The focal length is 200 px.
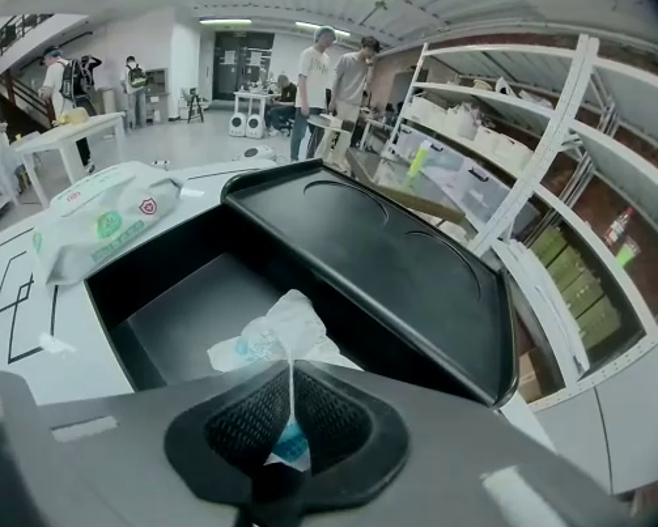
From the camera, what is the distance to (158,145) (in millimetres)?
2060

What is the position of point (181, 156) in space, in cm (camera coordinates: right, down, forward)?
(-190.5, -145.8, 196.4)

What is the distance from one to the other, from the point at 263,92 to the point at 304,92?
1958mm

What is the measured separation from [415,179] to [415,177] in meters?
0.079

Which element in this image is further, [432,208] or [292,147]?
[292,147]

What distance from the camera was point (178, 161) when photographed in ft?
6.083

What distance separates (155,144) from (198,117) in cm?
230.1

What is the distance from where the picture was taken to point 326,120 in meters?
1.796

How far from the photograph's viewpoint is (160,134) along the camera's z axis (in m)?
2.432

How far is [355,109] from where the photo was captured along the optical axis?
2.120 metres

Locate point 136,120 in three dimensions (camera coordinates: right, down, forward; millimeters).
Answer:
(-3846, -3064, 2354)

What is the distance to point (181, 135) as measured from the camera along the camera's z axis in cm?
250.4

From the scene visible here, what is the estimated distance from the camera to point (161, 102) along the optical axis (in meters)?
2.655

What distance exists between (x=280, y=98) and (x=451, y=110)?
3234 millimetres

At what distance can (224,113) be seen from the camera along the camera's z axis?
4.185m
